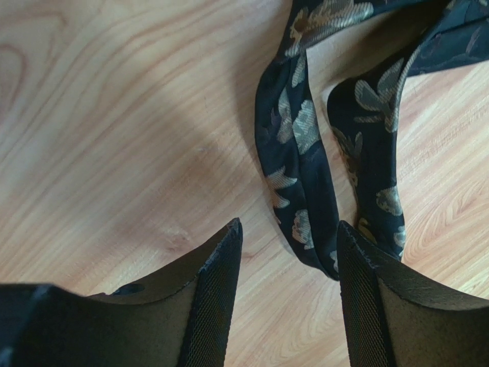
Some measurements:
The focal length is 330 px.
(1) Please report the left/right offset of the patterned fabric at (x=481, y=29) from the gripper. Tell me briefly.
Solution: Approximately 0.089 meters right.
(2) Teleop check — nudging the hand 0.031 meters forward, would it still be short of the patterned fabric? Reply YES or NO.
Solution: YES
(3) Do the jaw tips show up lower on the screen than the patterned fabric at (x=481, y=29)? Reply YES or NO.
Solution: YES.
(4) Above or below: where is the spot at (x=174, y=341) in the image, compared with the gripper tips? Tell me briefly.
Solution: The spot at (x=174, y=341) appears below the gripper tips in the image.
